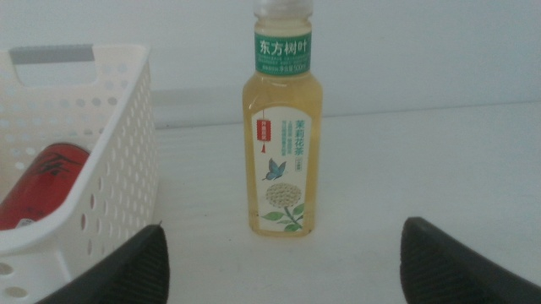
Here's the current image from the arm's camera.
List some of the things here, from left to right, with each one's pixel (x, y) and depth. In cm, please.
red can: [46, 184]; 30.5 cm
white plastic basket: [112, 198]; 22.2 cm

